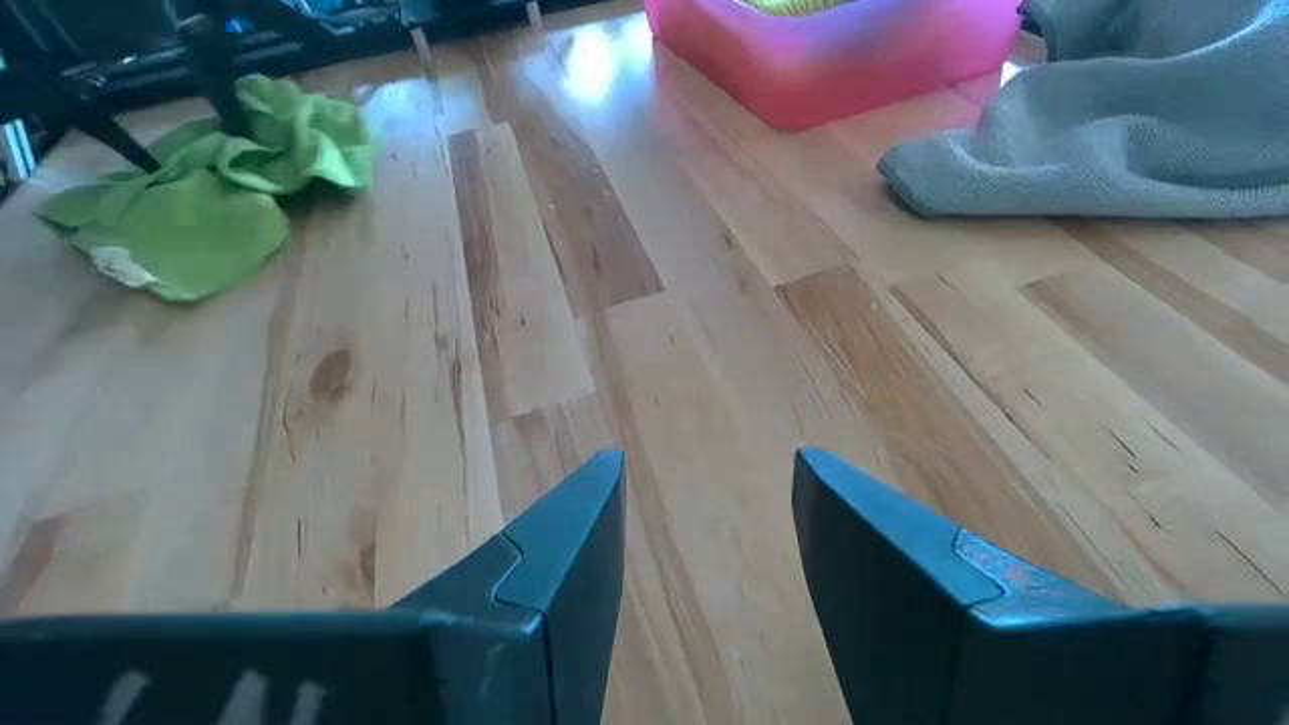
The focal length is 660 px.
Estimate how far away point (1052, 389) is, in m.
0.234
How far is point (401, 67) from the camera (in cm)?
57.8
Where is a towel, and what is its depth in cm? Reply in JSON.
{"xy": [1134, 129], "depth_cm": 29.2}
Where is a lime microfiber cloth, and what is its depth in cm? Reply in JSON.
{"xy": [176, 230], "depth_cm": 35.6}
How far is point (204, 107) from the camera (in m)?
0.546
